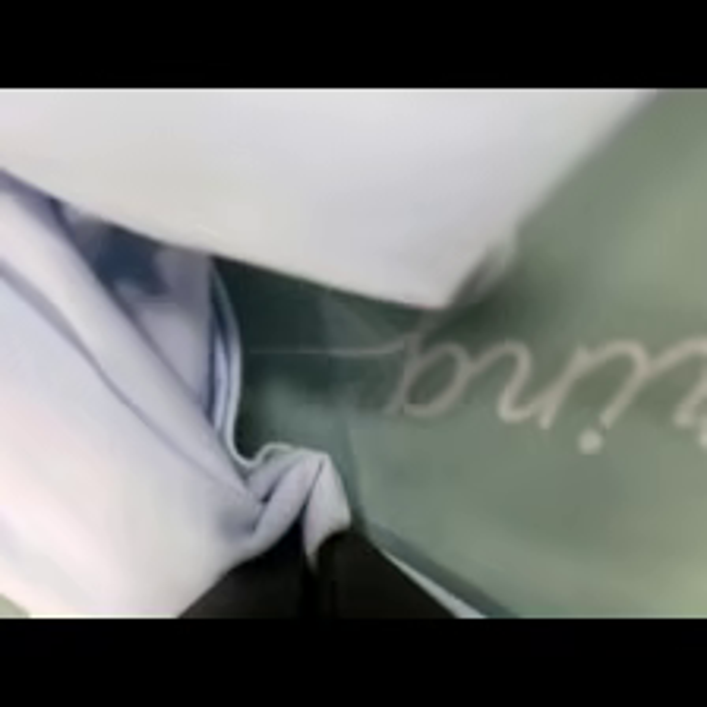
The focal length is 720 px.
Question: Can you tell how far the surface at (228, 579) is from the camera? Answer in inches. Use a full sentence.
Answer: In this image, the depth of the surface at (228, 579) is roughly 5.8 inches.

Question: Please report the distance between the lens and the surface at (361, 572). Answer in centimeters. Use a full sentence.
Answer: The range from the camera to the surface at (361, 572) is 14.9 centimeters.

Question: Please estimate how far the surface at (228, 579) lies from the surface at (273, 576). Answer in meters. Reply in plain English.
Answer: Straight-line distance, the surface at (228, 579) to the surface at (273, 576): 0.009 meters.

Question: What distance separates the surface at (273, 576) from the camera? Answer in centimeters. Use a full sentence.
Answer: From where the picture was taken, the surface at (273, 576) is about 14.7 centimeters away.

